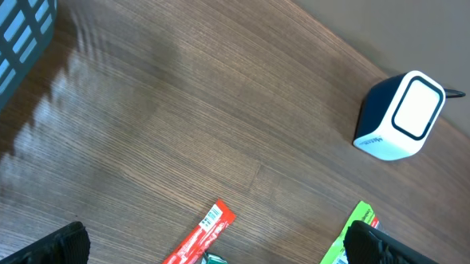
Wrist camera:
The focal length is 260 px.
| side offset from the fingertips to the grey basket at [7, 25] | Left by 16.3 centimetres. |
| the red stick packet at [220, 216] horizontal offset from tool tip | Right by 0.3 centimetres. |
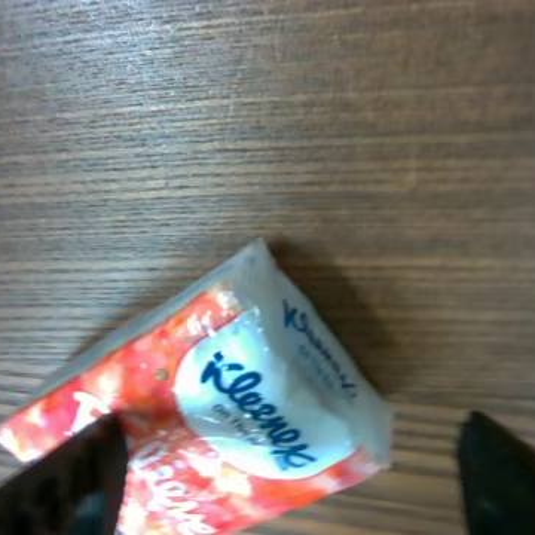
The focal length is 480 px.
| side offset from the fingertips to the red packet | Left by 1.0 centimetres. |
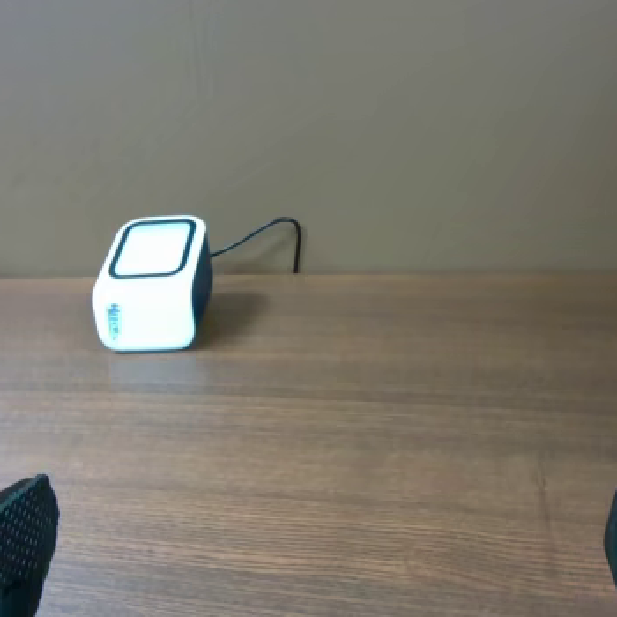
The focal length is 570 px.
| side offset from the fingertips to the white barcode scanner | Left by 15.5 centimetres. |
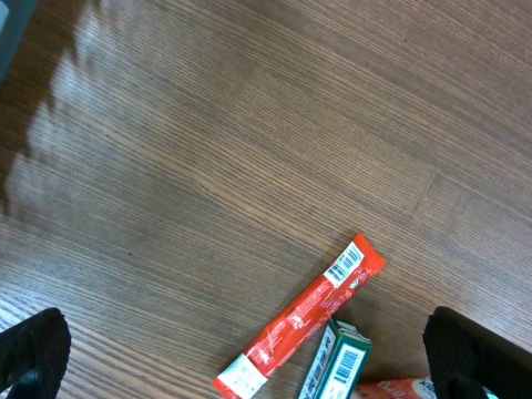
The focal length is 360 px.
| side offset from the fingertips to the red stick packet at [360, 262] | Right by 8.5 centimetres. |
